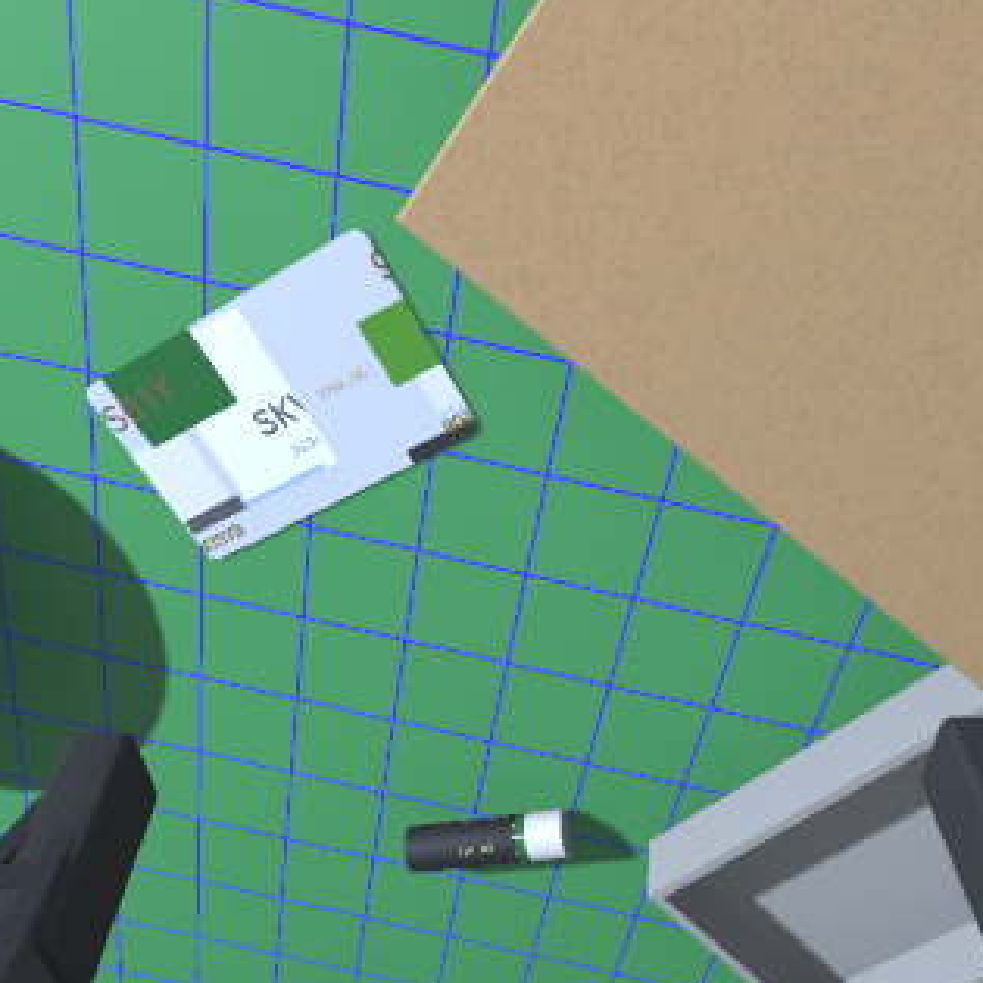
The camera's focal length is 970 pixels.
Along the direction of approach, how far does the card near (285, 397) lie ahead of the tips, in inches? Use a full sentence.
In the pointing direction, the distance still to close between the jaws and the card near (285, 397) is 5.0 inches.
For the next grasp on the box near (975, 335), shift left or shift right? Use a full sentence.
The lateral correction needed for the box near (975, 335) is to the right.
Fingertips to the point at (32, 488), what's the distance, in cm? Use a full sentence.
The distance separating the point at (32, 488) from the fingertips is 19.4 centimetres.
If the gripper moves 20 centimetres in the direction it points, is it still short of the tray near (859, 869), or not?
No
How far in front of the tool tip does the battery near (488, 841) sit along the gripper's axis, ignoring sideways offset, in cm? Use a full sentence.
To be level with the battery near (488, 841), the gripper must still advance 8.7 centimetres.
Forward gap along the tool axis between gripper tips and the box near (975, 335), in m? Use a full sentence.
The axial distance from the jaws to the box near (975, 335) is 0.077 metres.
